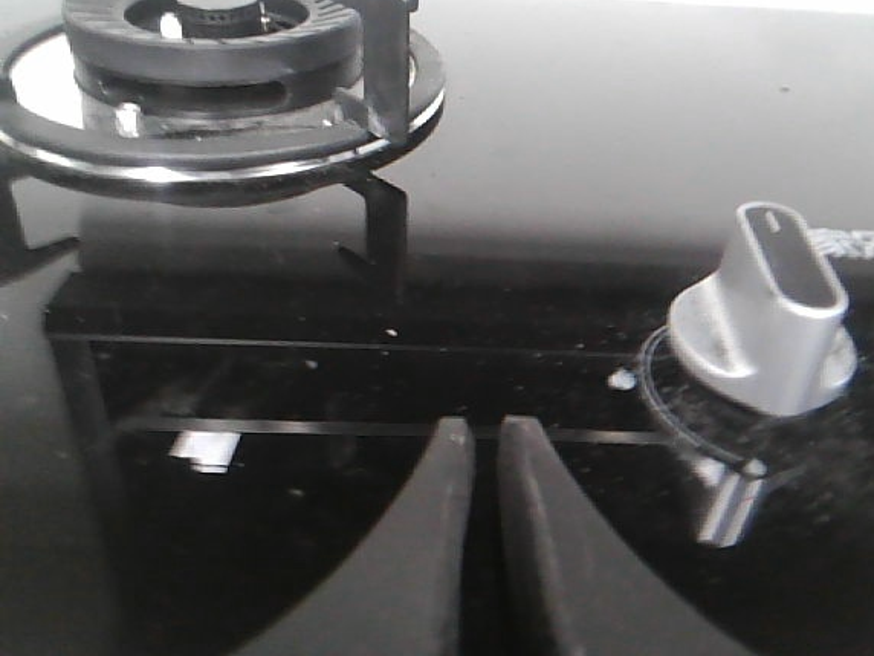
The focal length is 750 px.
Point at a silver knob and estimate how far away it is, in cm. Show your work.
Position in the image: (758, 331)
Opposite edges: (724, 394), (821, 255)
Size in the image = √((821 - 724)² + (394 - 255)²) = 169 px
Physical size ≈ 3.7 cm
Distance from the camera = focal length · physical size / size in the image = 750 · 3.7 / 169 = 16.4 cm
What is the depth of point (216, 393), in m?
0.185
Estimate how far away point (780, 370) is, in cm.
16.1
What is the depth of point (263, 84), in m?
0.288
